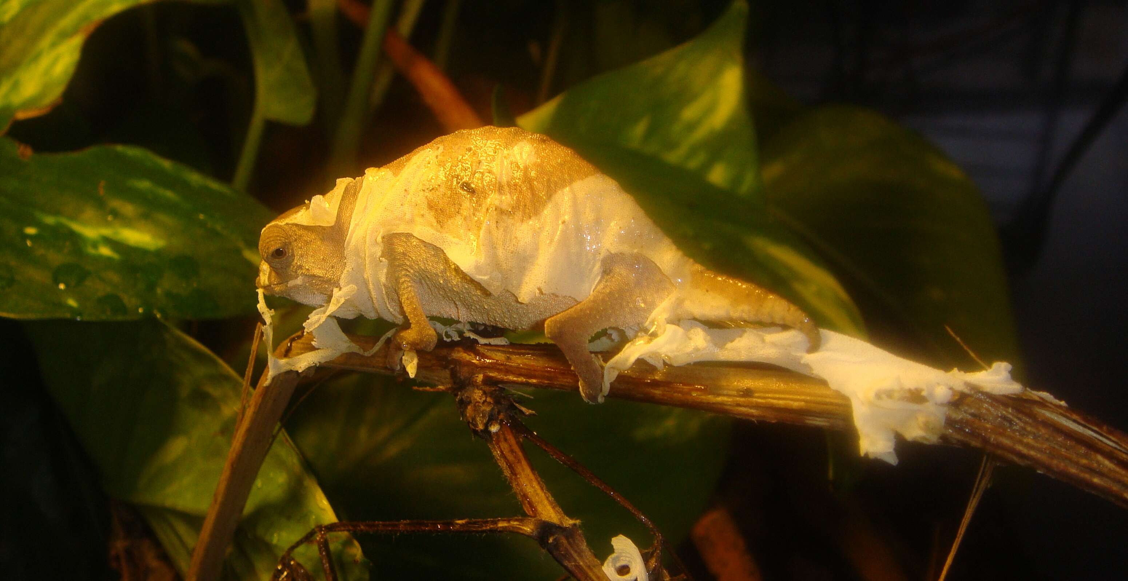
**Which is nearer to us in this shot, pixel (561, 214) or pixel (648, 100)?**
pixel (561, 214)

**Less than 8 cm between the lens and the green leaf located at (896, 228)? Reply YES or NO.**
NO

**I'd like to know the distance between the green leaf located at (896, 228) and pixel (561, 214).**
roughly 8.0 cm

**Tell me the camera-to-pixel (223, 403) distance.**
roughly 8.6 cm

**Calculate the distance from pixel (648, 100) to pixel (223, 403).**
roughly 7.1 cm

